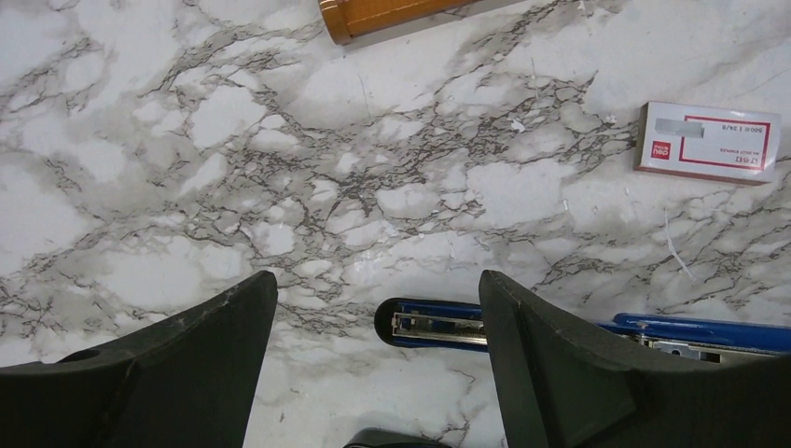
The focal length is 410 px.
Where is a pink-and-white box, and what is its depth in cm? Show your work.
Position in the image: (713, 144)
Edges: (705, 178), (712, 108)
Size in pixels = √((712 − 705)² + (178 − 108)²) = 70 px
Actual size ≈ 4.0 cm
Depth = focal length × actual size ÷ size in pixels = 410 × 4.0 ÷ 70 = 23.4 cm
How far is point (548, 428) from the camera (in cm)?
8.6
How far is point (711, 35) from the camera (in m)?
0.239
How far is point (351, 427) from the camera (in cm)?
25.6
